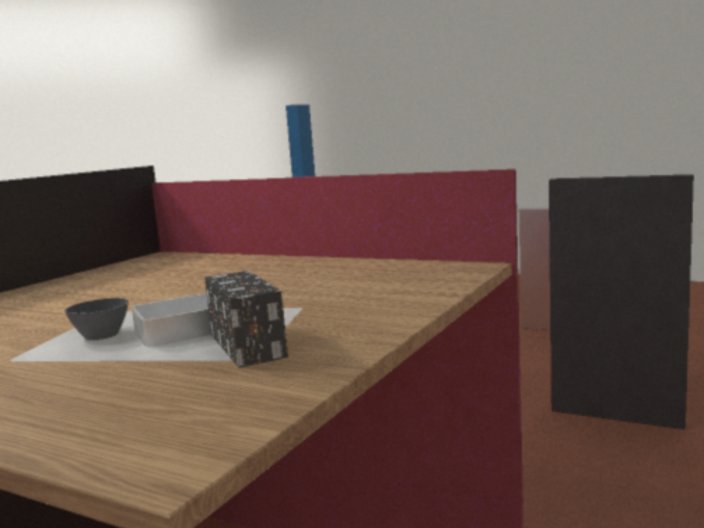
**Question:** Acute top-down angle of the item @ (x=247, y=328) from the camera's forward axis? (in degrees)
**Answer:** about 23 degrees

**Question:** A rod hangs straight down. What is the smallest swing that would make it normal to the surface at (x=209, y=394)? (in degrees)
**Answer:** about 0 degrees

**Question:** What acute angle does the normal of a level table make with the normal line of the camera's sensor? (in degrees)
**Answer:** about 79 degrees

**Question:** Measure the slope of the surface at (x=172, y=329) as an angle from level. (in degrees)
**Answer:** about 90 degrees

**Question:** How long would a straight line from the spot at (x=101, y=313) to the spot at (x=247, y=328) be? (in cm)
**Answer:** about 32.9 cm

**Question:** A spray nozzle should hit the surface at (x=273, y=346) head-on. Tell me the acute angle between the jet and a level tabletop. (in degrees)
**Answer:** about 0 degrees

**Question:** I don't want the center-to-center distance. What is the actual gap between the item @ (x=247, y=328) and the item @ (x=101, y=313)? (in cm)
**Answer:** about 16.5 cm

